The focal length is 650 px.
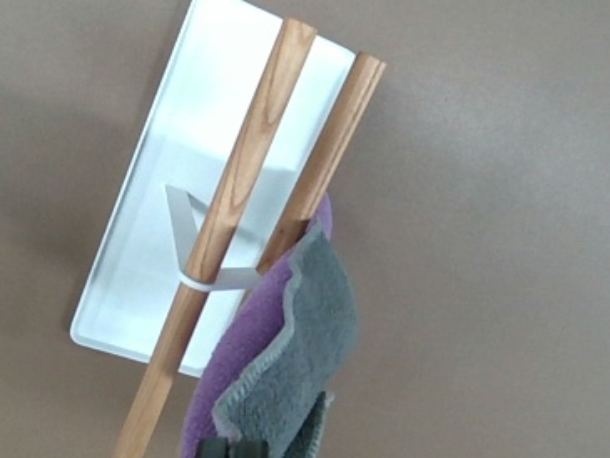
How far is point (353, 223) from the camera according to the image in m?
0.44

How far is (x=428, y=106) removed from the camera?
42.6 cm

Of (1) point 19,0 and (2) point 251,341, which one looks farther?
(1) point 19,0

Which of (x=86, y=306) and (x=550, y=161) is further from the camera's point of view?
(x=550, y=161)

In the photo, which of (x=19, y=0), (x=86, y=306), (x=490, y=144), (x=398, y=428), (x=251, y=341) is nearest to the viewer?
(x=251, y=341)

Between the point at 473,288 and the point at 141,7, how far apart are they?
0.30m

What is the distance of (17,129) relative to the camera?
1.220ft

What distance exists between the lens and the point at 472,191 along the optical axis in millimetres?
456

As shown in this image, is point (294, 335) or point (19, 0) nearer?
point (294, 335)

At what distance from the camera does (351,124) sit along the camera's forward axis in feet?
1.01

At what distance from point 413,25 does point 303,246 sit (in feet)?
0.61

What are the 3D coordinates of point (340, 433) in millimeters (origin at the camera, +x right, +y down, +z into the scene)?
(27, 162, 507)

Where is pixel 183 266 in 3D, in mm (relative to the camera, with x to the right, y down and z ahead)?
(-56, 17, 295)

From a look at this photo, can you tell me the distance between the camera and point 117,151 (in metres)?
0.39

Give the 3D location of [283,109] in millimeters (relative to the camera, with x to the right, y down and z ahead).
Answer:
(-9, -50, 273)

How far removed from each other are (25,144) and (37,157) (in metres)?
0.01

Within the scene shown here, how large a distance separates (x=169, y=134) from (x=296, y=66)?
146 millimetres

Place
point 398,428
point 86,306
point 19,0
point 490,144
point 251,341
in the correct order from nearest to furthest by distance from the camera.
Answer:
point 251,341
point 19,0
point 86,306
point 490,144
point 398,428

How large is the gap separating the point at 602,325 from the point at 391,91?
0.884 ft

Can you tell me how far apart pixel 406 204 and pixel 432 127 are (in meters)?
0.05

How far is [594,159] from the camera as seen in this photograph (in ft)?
1.54

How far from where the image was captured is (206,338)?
1.436 ft

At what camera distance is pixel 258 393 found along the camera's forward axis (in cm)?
23.2
